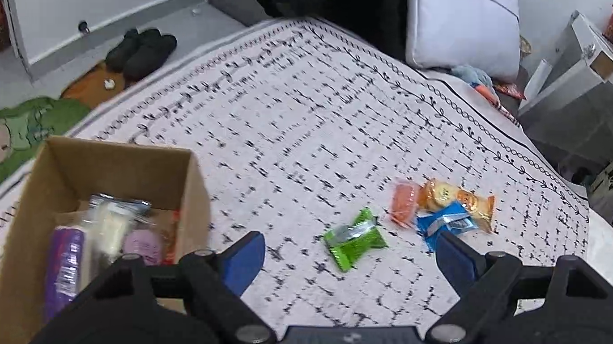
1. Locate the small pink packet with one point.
[405, 201]
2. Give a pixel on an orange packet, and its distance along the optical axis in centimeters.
[457, 201], 37.1cm
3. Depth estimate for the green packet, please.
Somewhere near 31.0cm.
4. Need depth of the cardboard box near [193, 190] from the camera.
Roughly 22.2cm.
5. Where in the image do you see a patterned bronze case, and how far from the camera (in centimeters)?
This photo doesn't show any patterned bronze case.
